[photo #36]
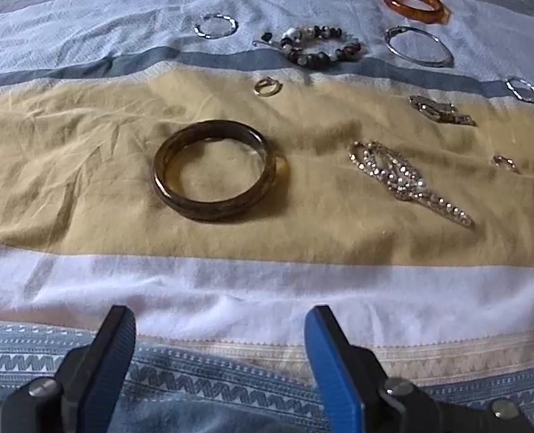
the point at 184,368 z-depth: 149 mm.
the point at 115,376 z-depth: 90 mm.
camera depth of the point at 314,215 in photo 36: 213 mm.
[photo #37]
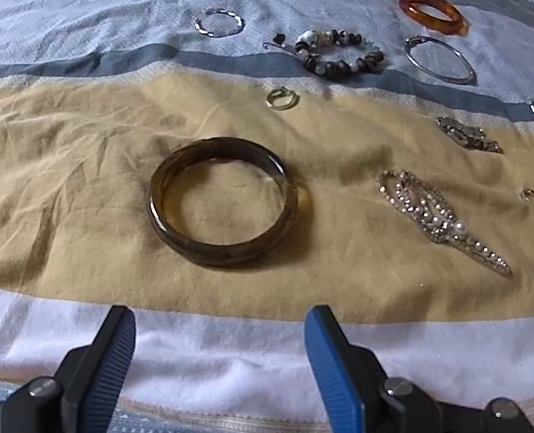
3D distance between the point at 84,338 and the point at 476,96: 327 mm.
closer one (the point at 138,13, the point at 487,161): The point at 487,161.
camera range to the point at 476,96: 277 mm.
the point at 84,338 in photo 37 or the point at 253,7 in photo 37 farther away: The point at 253,7 in photo 37.
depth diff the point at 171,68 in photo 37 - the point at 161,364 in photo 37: 103 mm.
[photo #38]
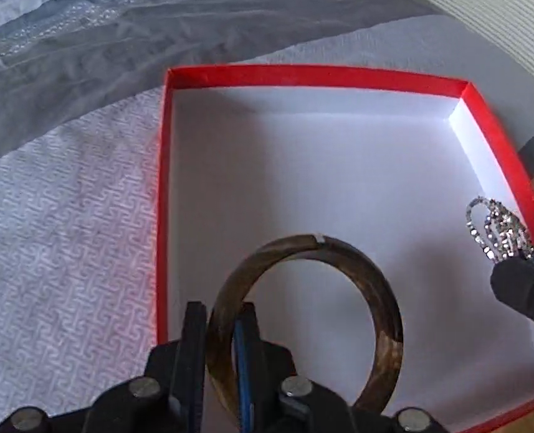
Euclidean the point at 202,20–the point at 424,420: 338 mm.
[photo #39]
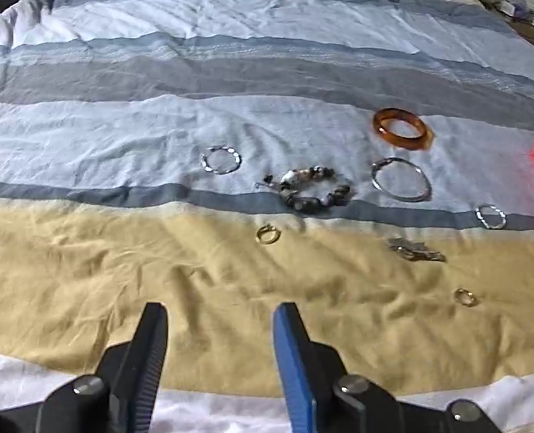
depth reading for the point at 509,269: 327 mm.
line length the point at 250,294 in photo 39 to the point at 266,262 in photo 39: 33 mm.
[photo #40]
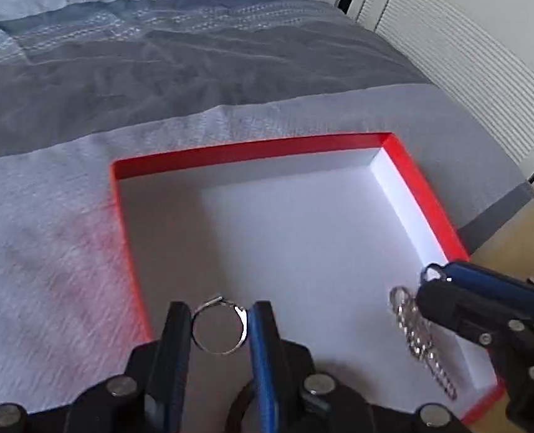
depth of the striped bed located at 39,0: 365 mm.
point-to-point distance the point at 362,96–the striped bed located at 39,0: 413 mm.
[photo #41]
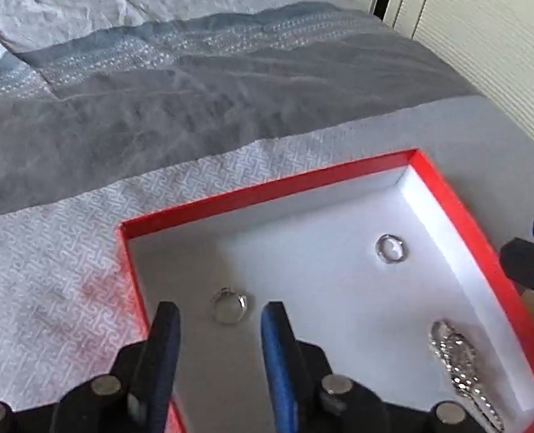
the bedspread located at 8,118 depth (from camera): 266 mm.
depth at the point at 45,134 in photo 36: 253 mm.
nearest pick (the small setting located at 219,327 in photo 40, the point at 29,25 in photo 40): The small setting located at 219,327 in photo 40.
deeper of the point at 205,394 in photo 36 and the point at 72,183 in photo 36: The point at 72,183 in photo 36.
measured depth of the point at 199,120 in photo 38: 227 mm.
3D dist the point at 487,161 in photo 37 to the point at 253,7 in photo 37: 232 mm.
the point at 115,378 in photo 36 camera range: 90 mm.
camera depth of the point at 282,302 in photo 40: 220 mm.
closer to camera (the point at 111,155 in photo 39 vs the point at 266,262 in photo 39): The point at 266,262 in photo 39.
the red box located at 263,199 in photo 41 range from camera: 220 mm.
